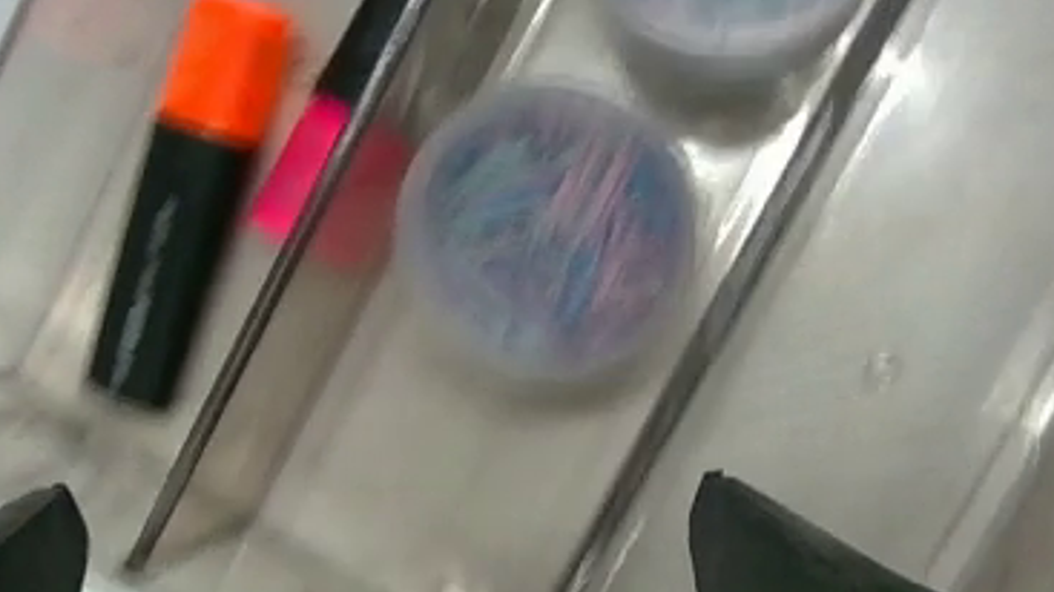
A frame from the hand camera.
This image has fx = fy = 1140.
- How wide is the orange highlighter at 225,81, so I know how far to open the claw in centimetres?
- Approximately 2.5 centimeters.
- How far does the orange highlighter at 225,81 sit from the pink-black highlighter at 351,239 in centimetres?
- Approximately 4.9 centimeters.
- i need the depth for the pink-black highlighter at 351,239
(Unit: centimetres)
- Approximately 27.4 centimeters.
